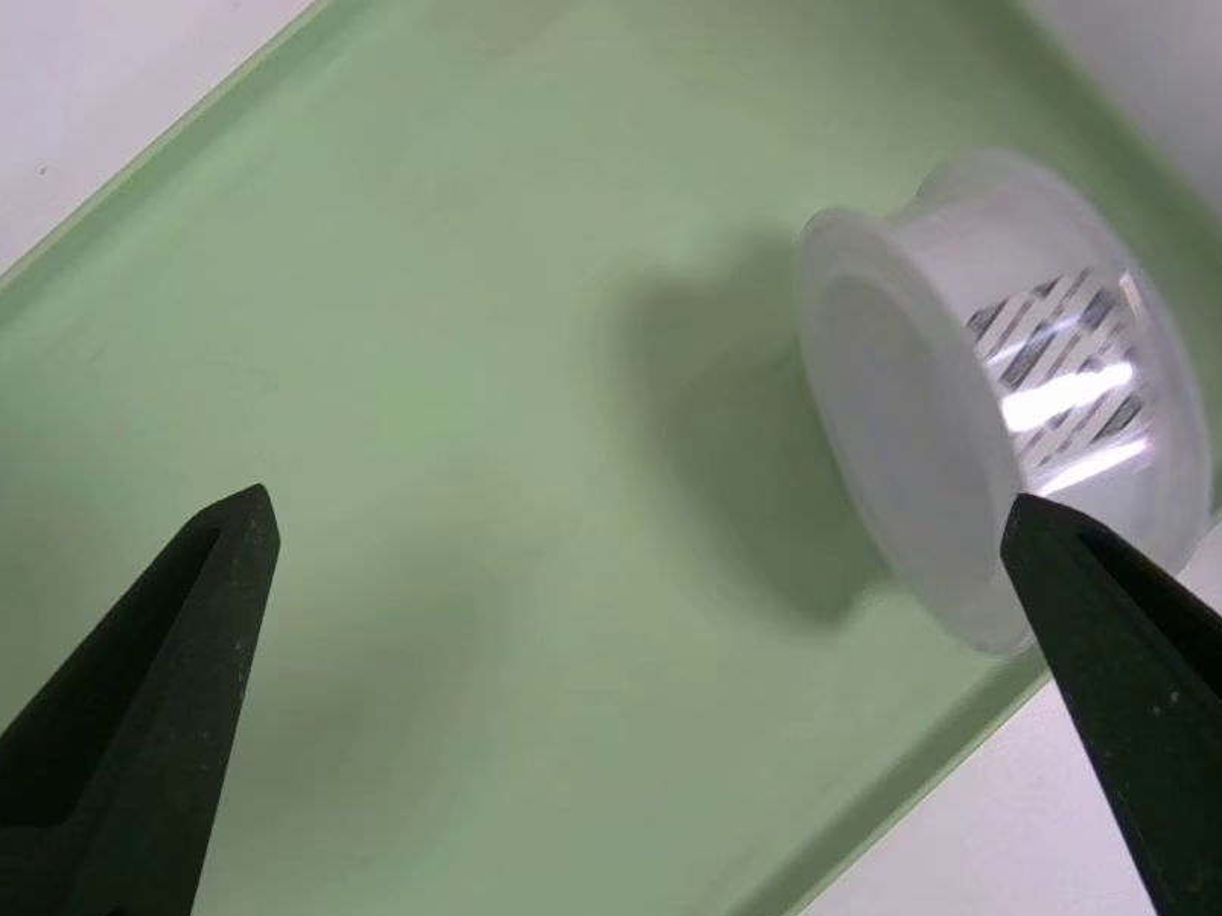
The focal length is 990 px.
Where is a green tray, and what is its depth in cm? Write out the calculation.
Location: (411, 302)
Edge pixels: (175, 126), (842, 863)
Apparent size = sqrt((842 - 175)^2 + (863 - 126)^2) = 994 px
Actual size: about 27.6 cm
Depth = focal length * actual size / apparent size = 990 * 27.6 / 994 = 27.5 cm
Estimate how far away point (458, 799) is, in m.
0.27
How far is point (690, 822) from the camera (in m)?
0.27
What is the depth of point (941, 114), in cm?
27.9
